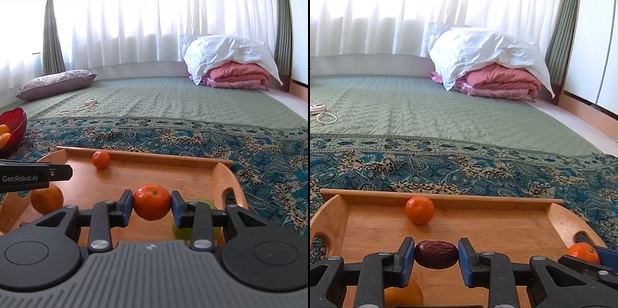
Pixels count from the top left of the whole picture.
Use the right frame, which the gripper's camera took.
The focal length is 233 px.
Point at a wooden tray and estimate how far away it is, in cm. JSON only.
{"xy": [501, 227], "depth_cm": 30.5}
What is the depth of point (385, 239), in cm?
25.7
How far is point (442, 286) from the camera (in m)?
0.217
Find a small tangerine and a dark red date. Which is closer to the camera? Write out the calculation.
Small tangerine: at (420, 209), depth ≈ 27.3 cm
Dark red date: at (436, 254), depth ≈ 12.9 cm
Comparison: 12.9 < 27.3
Closer to the camera: dark red date
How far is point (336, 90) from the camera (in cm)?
90.2
